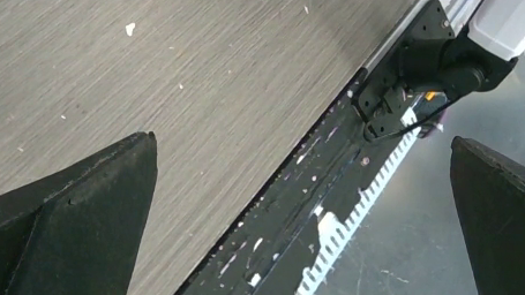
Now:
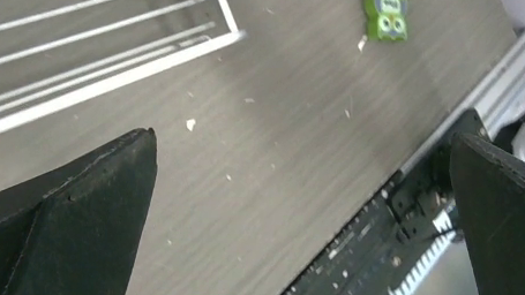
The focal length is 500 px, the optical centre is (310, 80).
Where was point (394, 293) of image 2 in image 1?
[364, 192]
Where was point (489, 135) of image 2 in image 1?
[453, 27]
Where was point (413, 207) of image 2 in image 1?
[380, 106]
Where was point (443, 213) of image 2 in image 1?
[409, 110]
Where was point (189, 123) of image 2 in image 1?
[129, 28]
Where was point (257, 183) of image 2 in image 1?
[214, 91]
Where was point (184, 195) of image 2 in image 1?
[131, 109]
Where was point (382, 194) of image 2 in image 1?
[347, 93]
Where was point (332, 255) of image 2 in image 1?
[300, 160]
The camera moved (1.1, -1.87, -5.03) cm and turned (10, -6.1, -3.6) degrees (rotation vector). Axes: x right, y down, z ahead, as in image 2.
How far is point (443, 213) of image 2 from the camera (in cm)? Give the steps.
Same point in image 1: (409, 110)
Lens distortion: small
Without the rotation = (409, 110) rotated by (-10, 6.1, 3.6) degrees = (464, 210)
Shift in x = 464 - 443 = 21 px
Pixels from centre = 464 - 310 = 154 px
Depth = (focal length * move right - pixels from centre * move ahead) / shift = (500 * 1.1 - 154 * (-5.03)) / 21 = (550 - (-774.62)) / 21 = 1324.62 / 21 = 63.1 cm
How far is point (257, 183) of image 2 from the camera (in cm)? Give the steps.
Same point in image 1: (214, 91)
Lens distortion: small
Without the rotation = (214, 91) rotated by (-10, 6.1, 3.6) degrees = (264, 174)
Shift in y = 174 - 183 = -9 px, too small to triangulate
Depth ≈ 49.2 cm
